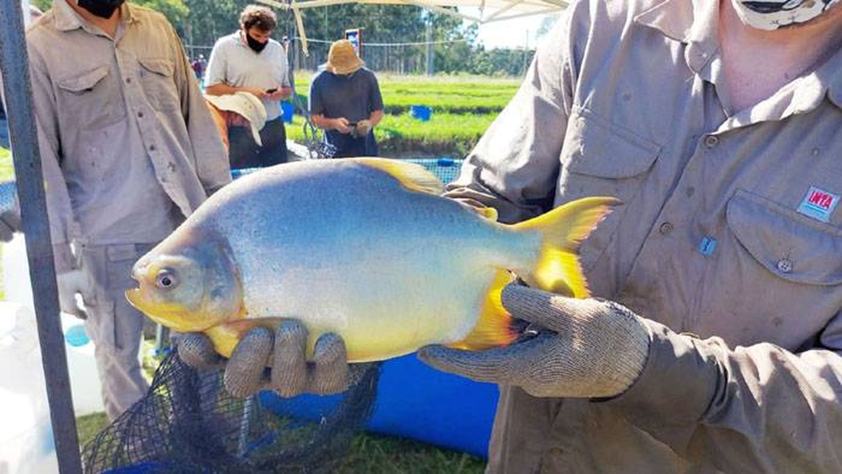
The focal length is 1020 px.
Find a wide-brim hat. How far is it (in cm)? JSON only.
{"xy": [243, 109], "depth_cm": 487.2}
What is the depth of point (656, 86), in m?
2.282
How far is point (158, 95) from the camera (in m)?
3.473
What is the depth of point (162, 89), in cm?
348.4
